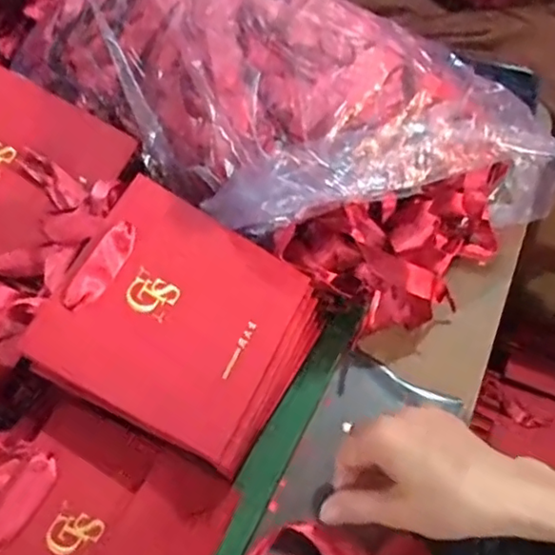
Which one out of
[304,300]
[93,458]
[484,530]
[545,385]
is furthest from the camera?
[545,385]

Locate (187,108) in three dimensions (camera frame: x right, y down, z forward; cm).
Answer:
(-6.9, -13.0, 47.6)

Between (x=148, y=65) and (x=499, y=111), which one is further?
(x=148, y=65)

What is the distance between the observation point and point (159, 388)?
0.388 metres

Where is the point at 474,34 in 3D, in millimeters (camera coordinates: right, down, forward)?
(211, -260, 657)

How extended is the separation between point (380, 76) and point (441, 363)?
0.230 metres

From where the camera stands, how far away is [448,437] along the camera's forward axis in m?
0.375

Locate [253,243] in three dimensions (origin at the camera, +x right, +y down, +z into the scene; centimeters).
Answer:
(-1.7, -2.4, 43.7)

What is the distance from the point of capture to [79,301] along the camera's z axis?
381 mm

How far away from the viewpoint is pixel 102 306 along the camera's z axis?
15.19 inches

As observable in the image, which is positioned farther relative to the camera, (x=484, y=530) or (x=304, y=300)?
(x=304, y=300)

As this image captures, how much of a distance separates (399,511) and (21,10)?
21.88 inches

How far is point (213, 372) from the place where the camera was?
404mm

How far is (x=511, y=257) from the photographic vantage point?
1.731 ft

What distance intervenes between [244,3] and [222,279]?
22.4cm

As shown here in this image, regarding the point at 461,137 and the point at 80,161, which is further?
the point at 80,161

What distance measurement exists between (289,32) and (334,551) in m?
0.373

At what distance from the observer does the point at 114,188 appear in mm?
429

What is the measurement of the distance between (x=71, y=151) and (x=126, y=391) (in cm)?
20.8

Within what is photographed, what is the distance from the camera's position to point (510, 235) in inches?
21.10

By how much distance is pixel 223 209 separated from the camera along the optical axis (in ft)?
1.440

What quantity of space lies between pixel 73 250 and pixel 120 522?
17.7 cm

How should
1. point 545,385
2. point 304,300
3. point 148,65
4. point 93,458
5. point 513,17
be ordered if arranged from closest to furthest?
1. point 93,458
2. point 304,300
3. point 148,65
4. point 513,17
5. point 545,385
